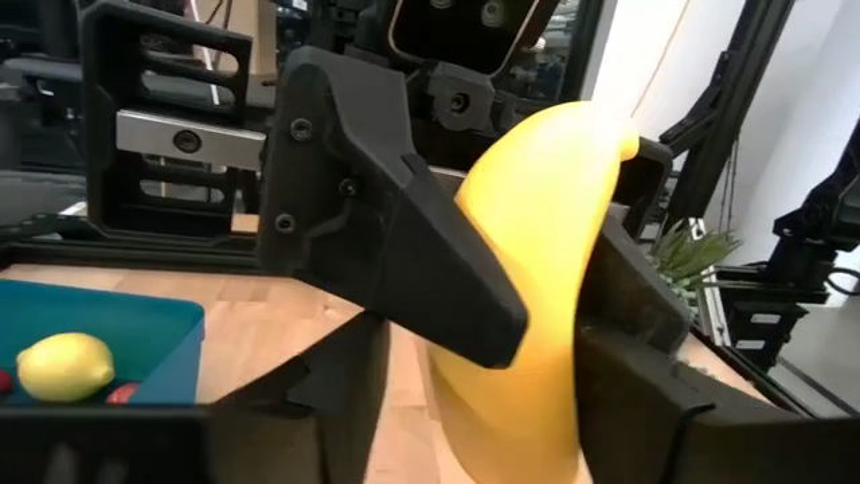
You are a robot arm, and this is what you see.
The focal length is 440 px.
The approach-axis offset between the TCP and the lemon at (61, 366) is 12.2 cm.
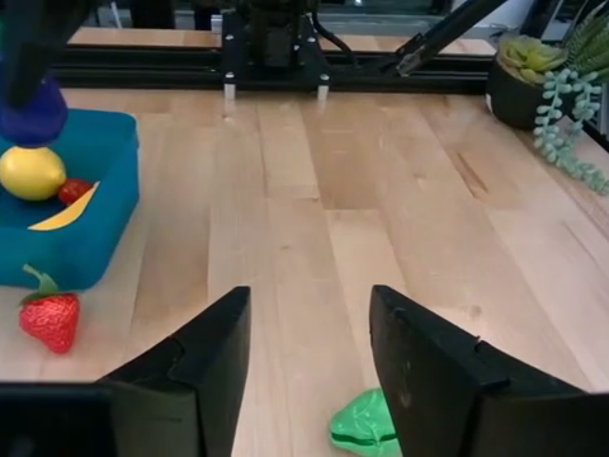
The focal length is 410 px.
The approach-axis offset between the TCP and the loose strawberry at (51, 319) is 10.1 cm.
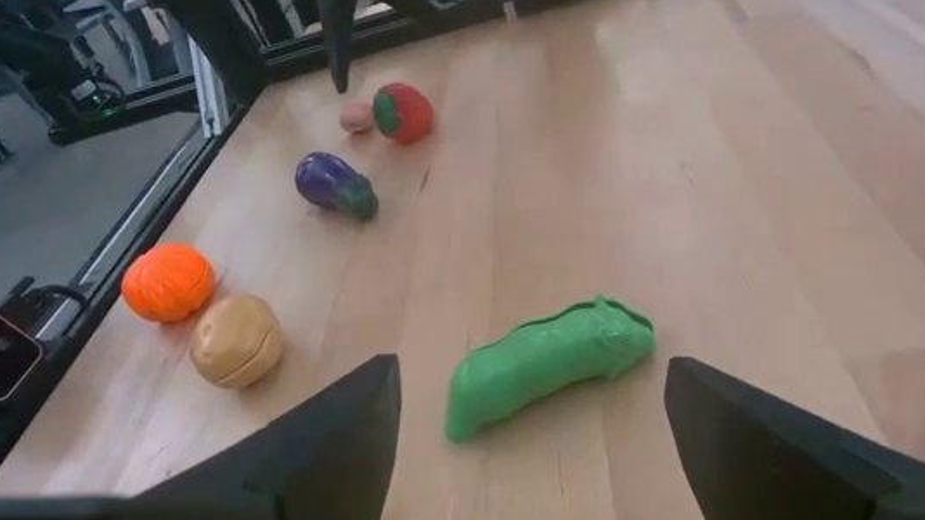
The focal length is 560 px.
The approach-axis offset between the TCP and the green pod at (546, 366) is 10.4 cm.
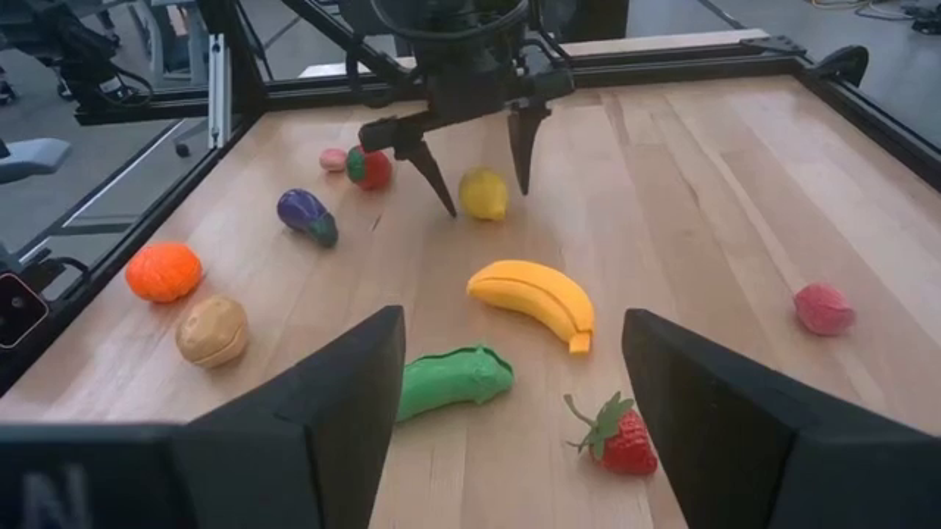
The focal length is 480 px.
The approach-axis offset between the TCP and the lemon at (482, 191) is 30.8 cm.
